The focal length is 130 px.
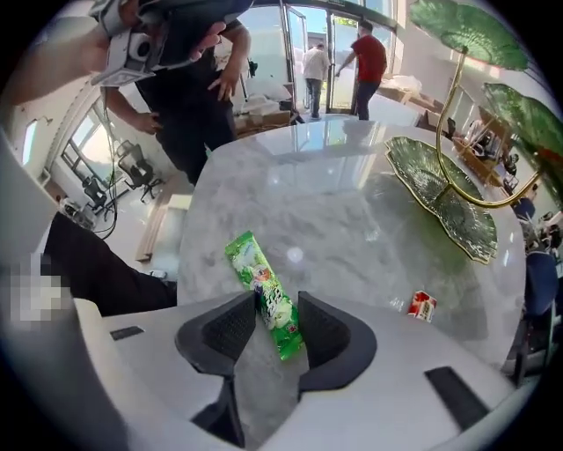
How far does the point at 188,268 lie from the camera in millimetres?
131

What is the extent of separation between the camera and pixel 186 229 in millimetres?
161

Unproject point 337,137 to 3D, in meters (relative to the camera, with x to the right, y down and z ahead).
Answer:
(0.122, -0.186, 0.237)

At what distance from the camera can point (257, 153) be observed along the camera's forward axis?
0.762 ft

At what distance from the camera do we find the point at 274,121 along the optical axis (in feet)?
4.40

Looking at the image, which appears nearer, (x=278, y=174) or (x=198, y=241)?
(x=198, y=241)

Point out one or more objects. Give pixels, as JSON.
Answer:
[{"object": "green sachet", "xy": [263, 296]}]

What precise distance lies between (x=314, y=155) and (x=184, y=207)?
1.55 m

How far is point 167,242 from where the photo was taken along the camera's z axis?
1093mm

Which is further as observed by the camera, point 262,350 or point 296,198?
point 296,198

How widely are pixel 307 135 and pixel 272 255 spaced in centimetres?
26.7

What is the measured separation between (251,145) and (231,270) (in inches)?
9.86

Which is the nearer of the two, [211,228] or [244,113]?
[211,228]

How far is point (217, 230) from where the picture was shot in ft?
0.50

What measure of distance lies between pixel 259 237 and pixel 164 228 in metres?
1.62

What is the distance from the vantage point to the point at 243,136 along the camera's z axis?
1.37 metres

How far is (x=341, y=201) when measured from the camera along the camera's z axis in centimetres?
15.0

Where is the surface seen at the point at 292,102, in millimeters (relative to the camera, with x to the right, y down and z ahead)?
(171, -1616, 1365)
